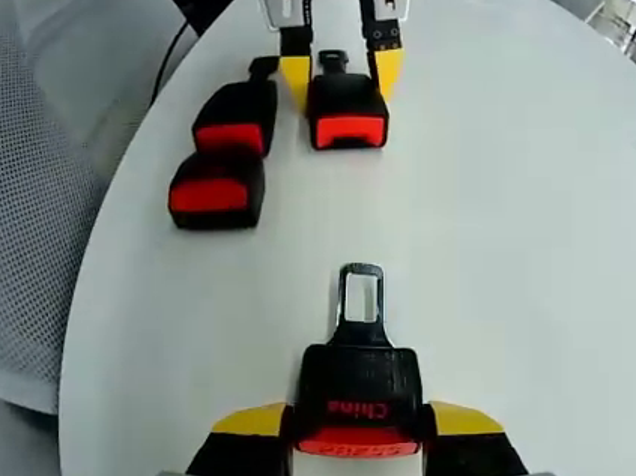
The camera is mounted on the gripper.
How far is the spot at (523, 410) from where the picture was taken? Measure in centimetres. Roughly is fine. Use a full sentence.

In this image, the depth of the spot at (523, 410) is roughly 12 centimetres.

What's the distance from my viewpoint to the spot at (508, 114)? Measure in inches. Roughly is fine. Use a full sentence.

In this image, the depth of the spot at (508, 114) is roughly 10 inches.

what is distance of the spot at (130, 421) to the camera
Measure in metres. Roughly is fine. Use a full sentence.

The depth of the spot at (130, 421) is 0.12 metres.

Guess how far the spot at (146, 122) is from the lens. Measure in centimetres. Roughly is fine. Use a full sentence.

The spot at (146, 122) lies at roughly 25 centimetres from the camera.

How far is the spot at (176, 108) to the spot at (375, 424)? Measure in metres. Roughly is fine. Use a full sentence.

Between the spot at (176, 108) and the spot at (375, 424), the distance is 0.29 metres.

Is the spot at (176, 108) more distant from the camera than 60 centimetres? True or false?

False

